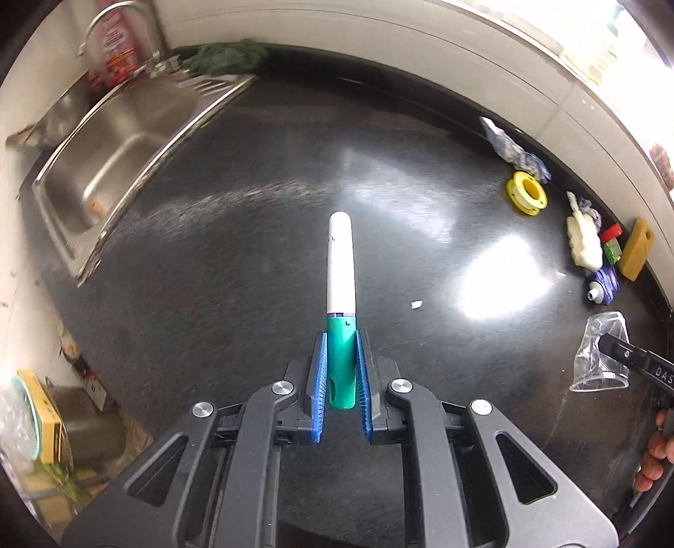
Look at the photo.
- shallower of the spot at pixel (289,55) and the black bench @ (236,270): the black bench @ (236,270)
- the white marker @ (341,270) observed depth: 0.13 m
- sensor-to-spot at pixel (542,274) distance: 0.23 m
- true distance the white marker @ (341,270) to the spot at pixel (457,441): 0.09 m
